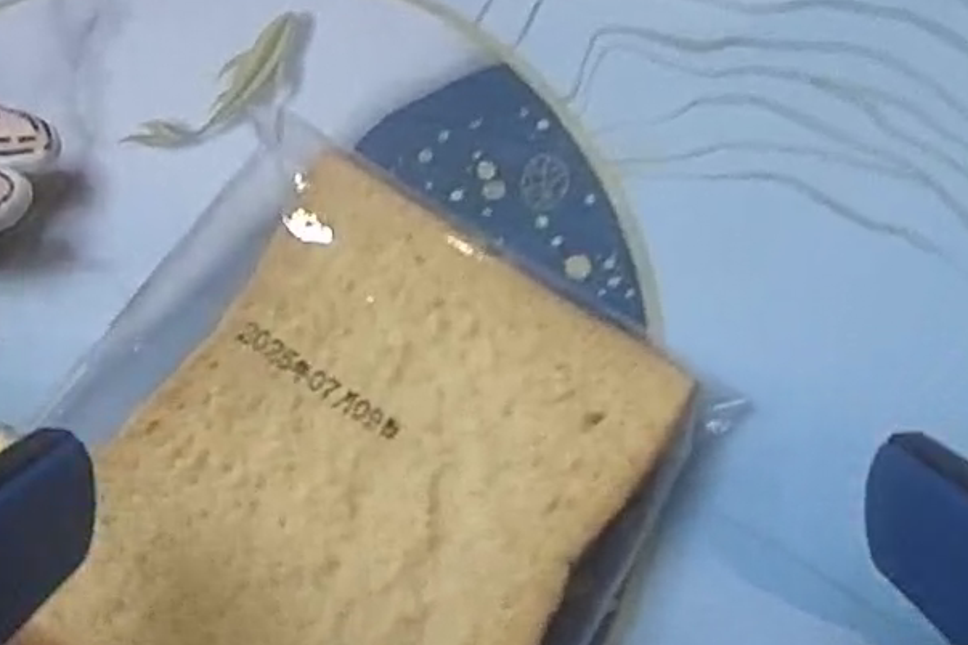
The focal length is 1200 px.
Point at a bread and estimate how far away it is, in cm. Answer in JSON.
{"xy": [347, 520], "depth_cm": 17.5}
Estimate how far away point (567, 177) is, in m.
0.263
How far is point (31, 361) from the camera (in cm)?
25.4
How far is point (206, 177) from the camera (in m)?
0.276
